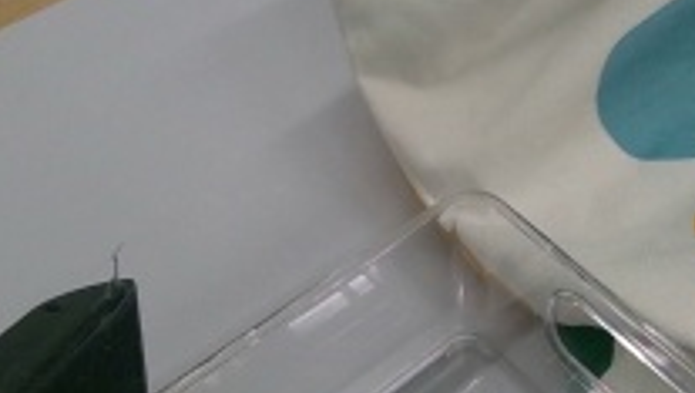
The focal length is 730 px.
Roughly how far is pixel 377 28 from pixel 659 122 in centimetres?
10.3

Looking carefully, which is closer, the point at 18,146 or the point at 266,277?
the point at 266,277

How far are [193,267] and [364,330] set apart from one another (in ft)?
0.25

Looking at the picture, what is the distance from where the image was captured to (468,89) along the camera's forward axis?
0.855 feet

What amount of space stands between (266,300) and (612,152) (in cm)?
13.5

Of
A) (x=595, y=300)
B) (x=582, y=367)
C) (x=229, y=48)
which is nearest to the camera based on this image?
(x=595, y=300)

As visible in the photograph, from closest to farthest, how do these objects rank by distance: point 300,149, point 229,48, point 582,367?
point 582,367 → point 300,149 → point 229,48

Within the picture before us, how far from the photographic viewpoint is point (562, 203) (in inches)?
9.58

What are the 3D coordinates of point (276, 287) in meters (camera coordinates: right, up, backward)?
(-0.027, -0.035, -0.279)

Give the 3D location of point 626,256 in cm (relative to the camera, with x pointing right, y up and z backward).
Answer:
(8.5, -1.8, -21.6)

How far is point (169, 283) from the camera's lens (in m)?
0.29

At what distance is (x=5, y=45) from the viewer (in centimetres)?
40.0

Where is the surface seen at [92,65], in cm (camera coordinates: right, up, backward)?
(-12.8, 6.5, -38.2)

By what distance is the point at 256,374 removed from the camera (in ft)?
0.83

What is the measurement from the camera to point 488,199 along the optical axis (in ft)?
0.70

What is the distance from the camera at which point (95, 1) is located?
41.9 centimetres

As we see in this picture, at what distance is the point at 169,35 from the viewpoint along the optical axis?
39.1 centimetres

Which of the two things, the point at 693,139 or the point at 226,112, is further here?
the point at 226,112

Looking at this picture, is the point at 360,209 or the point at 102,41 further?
the point at 102,41

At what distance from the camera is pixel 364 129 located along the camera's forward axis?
1.083 feet

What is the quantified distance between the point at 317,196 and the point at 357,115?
5.0 cm

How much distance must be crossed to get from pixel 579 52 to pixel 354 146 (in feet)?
0.36

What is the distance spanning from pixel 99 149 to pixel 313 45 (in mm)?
115
